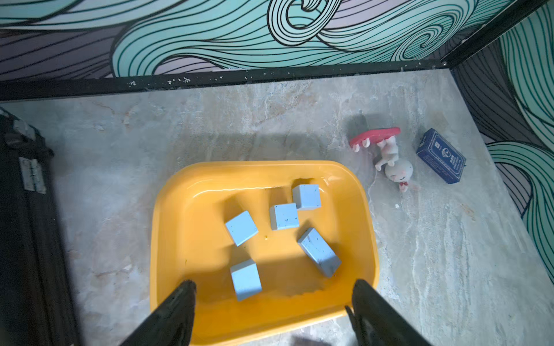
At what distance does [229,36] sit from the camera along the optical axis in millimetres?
291

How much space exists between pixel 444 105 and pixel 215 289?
584 millimetres

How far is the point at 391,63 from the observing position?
1.522 ft

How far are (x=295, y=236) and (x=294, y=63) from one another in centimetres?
30.2

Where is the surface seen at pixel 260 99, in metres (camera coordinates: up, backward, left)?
(0.120, -0.324, 0.021)

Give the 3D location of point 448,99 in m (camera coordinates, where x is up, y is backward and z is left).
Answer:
(0.170, -0.457, -0.412)

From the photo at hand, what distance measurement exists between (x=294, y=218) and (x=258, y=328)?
0.117m

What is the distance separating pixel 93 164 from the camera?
239 millimetres

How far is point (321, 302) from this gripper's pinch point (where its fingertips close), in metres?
0.174

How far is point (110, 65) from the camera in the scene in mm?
274

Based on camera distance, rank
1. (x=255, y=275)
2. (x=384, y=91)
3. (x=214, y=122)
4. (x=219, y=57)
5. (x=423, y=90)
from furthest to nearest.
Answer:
(x=423, y=90), (x=384, y=91), (x=219, y=57), (x=214, y=122), (x=255, y=275)

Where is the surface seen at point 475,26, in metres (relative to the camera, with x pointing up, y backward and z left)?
(0.326, -0.449, -0.467)

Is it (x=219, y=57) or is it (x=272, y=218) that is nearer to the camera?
(x=272, y=218)

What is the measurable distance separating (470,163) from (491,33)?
28.9 cm

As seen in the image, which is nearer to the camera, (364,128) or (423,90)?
(364,128)

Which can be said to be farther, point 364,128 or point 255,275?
point 364,128

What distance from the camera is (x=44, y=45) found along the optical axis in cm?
23.0

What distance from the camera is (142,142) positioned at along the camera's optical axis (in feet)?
0.853

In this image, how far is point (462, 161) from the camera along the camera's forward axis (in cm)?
39.0

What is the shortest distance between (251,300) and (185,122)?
0.242m

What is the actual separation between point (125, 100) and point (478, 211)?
656 millimetres

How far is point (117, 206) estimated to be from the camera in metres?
0.235

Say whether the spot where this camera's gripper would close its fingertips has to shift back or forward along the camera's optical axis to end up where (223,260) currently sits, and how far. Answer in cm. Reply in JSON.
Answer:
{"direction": "forward", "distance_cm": 15.3}

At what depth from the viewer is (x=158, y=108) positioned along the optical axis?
277mm

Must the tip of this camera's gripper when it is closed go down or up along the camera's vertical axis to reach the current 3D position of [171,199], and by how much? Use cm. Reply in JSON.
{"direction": "up", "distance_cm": 2.7}

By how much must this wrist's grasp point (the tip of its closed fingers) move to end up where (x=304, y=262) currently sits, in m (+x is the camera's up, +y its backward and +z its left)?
(-0.064, -0.178, -0.044)

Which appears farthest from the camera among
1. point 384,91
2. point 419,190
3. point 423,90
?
point 423,90
